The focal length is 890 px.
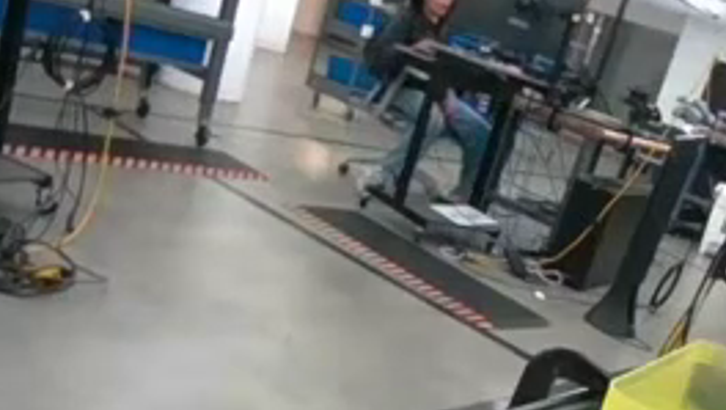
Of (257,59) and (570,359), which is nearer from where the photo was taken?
(570,359)

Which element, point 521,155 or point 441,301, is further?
point 521,155

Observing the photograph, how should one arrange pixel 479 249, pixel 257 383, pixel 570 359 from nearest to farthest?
pixel 570 359
pixel 257 383
pixel 479 249

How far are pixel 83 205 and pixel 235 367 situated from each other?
138.2cm

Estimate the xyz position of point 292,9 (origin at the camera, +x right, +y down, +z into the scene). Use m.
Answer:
(-0.432, -1.283, 6.343)

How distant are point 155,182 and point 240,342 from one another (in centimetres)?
167.4

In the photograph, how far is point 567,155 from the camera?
515.5 centimetres

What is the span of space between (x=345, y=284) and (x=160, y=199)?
98.2 centimetres

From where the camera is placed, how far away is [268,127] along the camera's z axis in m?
5.951

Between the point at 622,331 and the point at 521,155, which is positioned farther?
the point at 521,155

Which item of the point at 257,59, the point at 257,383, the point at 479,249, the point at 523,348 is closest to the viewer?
the point at 257,383

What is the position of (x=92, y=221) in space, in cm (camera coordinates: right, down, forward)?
(-99.2, 7.7, 357.8)

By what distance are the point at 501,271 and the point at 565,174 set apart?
1.036m

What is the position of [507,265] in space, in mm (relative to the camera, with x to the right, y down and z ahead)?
(741, 309, 4523)

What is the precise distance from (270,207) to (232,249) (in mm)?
760

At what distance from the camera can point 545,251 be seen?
459.7cm

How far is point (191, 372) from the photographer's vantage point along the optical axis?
2.538m

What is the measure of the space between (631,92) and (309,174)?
6.082ft

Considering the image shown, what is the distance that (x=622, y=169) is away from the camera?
15.093 feet

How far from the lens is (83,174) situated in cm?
411.0

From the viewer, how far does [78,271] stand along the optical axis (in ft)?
9.979

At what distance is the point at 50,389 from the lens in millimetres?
2268

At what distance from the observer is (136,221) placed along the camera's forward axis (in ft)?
12.203
